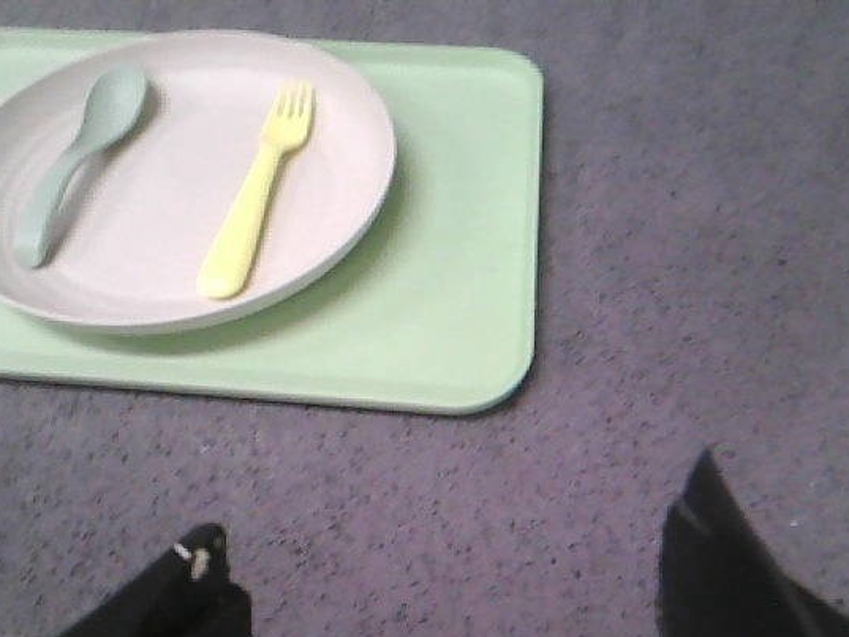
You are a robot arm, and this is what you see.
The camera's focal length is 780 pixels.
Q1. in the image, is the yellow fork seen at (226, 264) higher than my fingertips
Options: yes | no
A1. yes

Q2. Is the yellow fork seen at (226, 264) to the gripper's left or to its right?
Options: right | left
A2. left

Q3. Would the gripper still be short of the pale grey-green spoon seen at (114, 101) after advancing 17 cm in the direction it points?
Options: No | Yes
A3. Yes

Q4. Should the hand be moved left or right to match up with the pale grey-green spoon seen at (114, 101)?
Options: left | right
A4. left

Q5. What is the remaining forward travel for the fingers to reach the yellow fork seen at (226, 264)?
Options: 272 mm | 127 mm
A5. 272 mm

